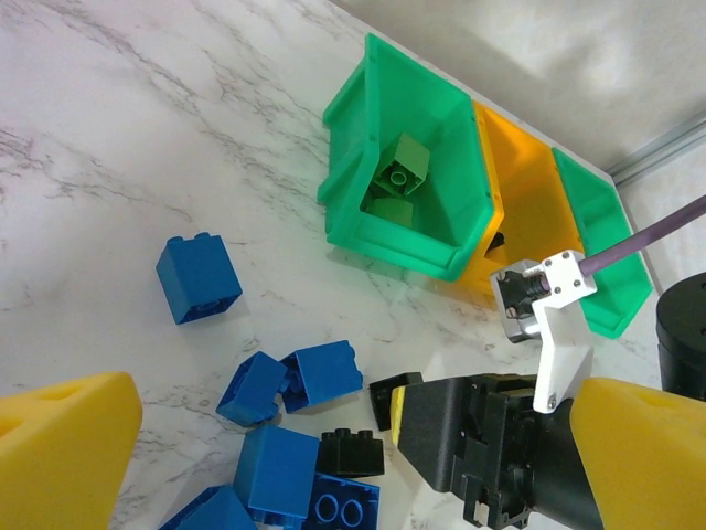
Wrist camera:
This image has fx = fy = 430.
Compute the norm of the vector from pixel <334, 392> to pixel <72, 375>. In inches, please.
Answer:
5.3 in
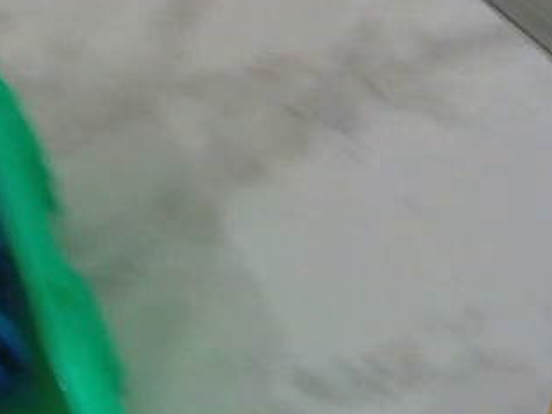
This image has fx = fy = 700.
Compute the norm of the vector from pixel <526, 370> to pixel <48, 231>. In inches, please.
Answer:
6.8 in
